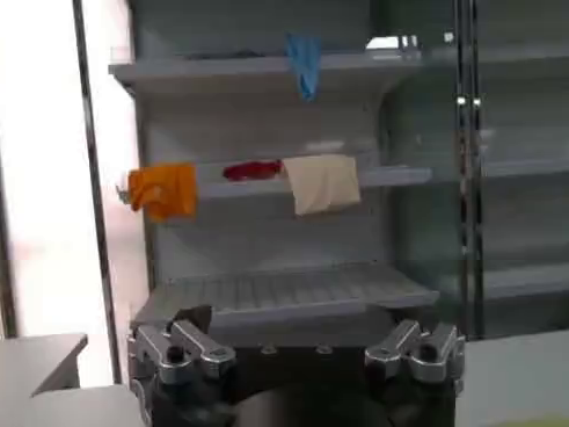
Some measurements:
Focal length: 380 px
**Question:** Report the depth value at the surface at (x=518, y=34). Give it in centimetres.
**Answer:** Approximately 108.2 centimetres.

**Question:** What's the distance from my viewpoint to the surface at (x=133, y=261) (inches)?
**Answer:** Around 57.4 inches.

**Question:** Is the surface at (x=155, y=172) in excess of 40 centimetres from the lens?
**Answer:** yes

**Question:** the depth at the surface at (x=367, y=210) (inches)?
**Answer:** Approximately 58.5 inches.

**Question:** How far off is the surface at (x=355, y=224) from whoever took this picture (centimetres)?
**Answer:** It's about 148.2 centimetres away.

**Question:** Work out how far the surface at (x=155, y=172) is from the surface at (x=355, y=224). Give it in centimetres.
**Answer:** It's about 78.8 centimetres.

